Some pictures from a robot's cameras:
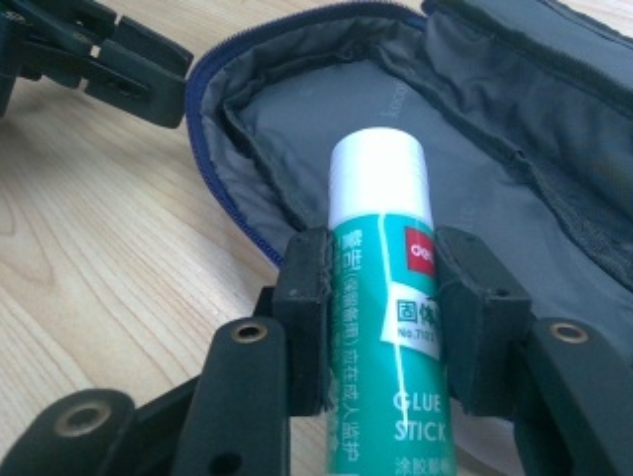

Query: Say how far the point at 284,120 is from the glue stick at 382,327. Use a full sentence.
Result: From the point at 284,120 to the glue stick at 382,327 it is 150 mm.
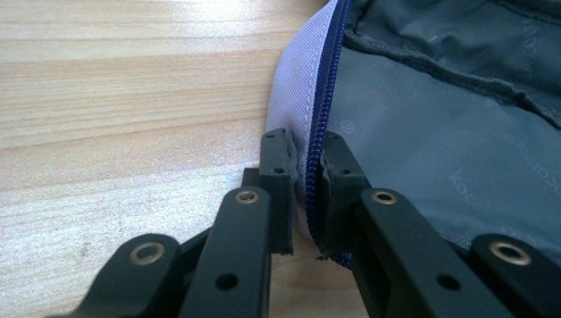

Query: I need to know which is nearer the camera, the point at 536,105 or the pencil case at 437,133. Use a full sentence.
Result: Of the point at 536,105 and the pencil case at 437,133, the lower depth value goes to the pencil case at 437,133.
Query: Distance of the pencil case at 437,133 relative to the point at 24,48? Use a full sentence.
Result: The segment joining the point at 24,48 and the pencil case at 437,133 has a length of 175 mm.
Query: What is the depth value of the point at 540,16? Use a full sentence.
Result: The photo places the point at 540,16 at a depth of 145 mm.
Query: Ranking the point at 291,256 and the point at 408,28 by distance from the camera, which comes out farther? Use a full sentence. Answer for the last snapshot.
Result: Of the point at 291,256 and the point at 408,28, the one farther from the camera is the point at 408,28.
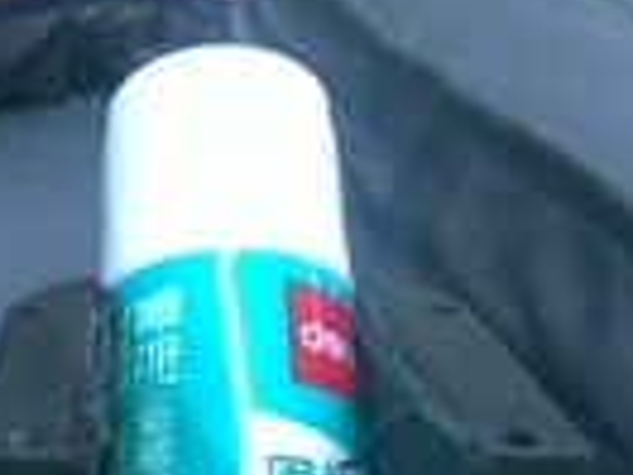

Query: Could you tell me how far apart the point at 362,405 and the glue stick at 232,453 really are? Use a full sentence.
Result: Measured in 3D, the distance from the point at 362,405 to the glue stick at 232,453 is 14 mm.
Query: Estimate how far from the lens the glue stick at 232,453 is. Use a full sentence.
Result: In camera coordinates, the glue stick at 232,453 has a depth of 87 mm.
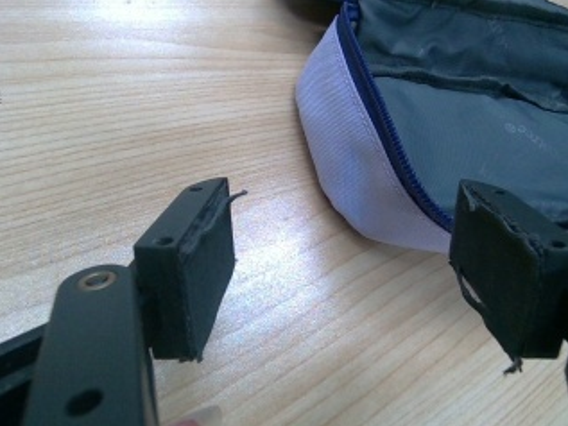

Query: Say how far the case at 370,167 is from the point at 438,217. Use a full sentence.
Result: The segment joining the case at 370,167 and the point at 438,217 has a length of 30 mm.
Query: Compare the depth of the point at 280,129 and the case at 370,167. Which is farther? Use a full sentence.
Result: Seen from the camera, of the point at 280,129 and the case at 370,167 the further one is the point at 280,129.
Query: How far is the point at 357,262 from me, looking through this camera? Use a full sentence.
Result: The point at 357,262 sits 148 mm from the camera.
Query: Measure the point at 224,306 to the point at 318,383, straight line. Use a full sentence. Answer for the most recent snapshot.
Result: The direct distance between the point at 224,306 and the point at 318,383 works out to 38 mm.
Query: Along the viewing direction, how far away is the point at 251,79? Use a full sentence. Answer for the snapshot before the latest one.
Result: The camera depth at the point at 251,79 is 120 mm.
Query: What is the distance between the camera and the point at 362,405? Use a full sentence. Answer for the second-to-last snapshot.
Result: The point at 362,405 appears at a camera distance of 95 mm.
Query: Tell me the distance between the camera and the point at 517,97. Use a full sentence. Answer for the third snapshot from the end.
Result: Judging by eye, the point at 517,97 is 157 mm from the camera.
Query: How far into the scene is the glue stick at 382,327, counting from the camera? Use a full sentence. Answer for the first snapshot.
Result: Looking through the camera, the glue stick at 382,327 is about 83 mm away.
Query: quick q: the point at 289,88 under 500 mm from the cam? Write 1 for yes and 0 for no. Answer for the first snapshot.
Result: 1
